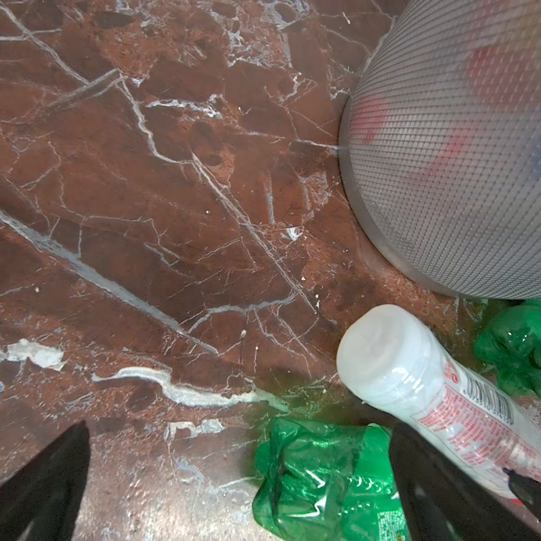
Prompt: How far ahead of the fingertips, in the direction they point, is the crushed green bottle near column 326, row 497?
Response: Roughly 2.7 centimetres

Prompt: What vertical correction in the tool frame aligns the tool tip with the crushed green bottle near column 326, row 497?
Response: Down: 7.7 centimetres

Prompt: what sideways move puts the gripper in line with the crushed green bottle near column 326, row 497?
Response: Right: 4.5 centimetres

